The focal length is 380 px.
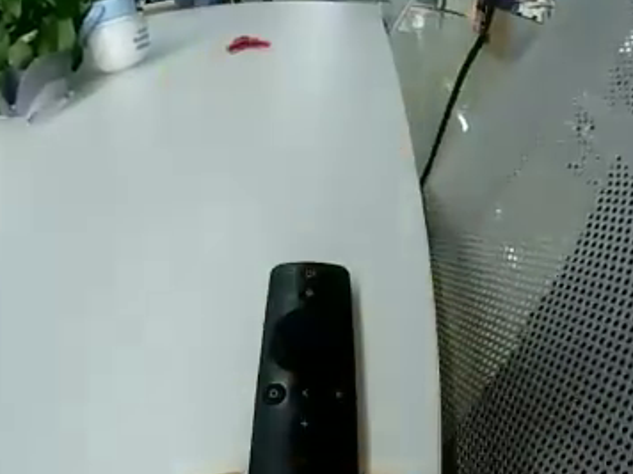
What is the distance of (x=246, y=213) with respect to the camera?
227mm

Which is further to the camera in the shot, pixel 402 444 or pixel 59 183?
pixel 59 183

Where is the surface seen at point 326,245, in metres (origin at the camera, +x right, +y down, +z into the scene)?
(0.005, 0.005, 0.206)

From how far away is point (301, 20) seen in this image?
2.676 feet

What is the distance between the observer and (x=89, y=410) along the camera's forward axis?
0.420 feet

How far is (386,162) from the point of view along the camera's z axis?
277mm

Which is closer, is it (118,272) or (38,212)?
(118,272)

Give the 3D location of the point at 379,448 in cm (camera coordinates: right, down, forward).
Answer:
(2.4, 7.8, 12.3)

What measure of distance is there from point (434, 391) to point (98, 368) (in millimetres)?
151

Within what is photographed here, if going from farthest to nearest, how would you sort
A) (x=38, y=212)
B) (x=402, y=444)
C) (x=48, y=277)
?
(x=38, y=212)
(x=48, y=277)
(x=402, y=444)

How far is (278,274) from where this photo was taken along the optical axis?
16.2 cm

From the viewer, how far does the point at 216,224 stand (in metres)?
0.220

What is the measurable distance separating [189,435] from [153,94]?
1.360 ft

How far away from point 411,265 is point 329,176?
0.312 feet

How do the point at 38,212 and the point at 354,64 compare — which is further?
the point at 354,64

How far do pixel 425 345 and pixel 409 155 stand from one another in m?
0.173

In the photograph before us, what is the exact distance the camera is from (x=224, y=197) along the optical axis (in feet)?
0.785

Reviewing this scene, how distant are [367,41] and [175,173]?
0.518m

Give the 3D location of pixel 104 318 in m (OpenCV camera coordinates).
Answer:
(-0.108, 0.038, 0.165)

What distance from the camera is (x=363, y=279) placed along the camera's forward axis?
0.188m

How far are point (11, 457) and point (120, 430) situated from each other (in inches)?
2.47

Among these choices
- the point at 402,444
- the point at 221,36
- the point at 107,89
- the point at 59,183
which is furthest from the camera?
the point at 221,36

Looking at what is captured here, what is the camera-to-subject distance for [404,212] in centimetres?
23.0
